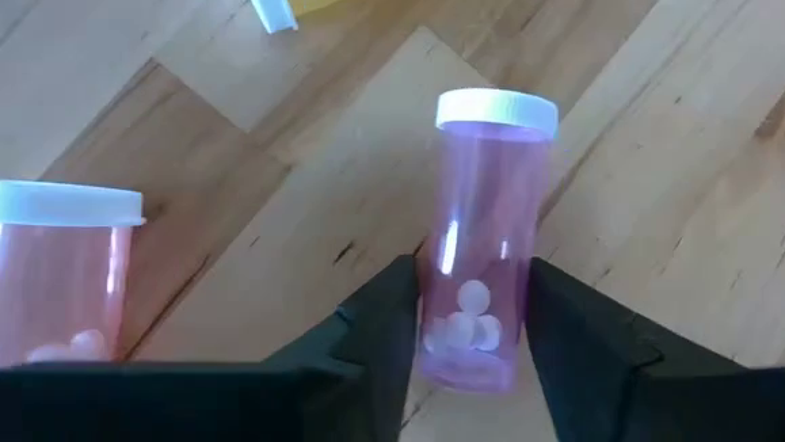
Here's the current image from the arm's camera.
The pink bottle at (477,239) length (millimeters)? 61mm
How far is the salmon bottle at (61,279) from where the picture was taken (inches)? 3.4in
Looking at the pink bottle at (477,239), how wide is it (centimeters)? 2.2cm
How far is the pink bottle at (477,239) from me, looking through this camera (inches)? 3.5in
